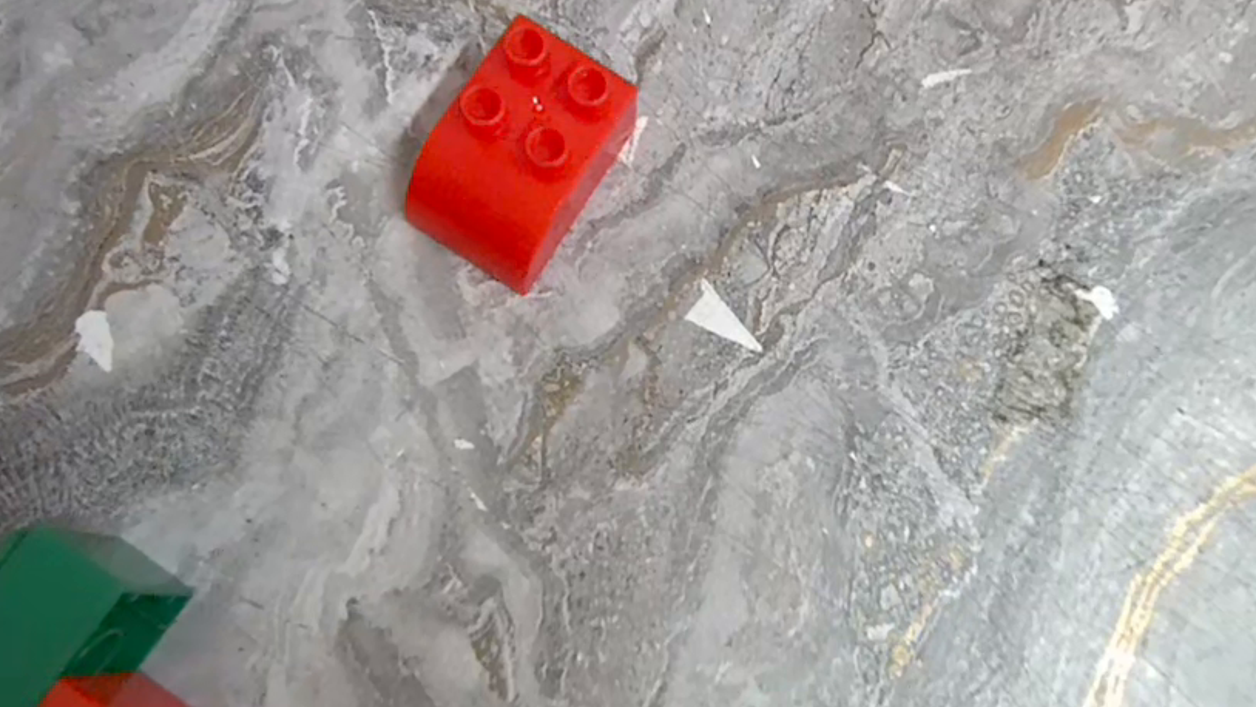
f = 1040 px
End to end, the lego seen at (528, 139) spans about 5 centimeters.
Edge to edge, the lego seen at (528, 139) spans 3 centimeters.
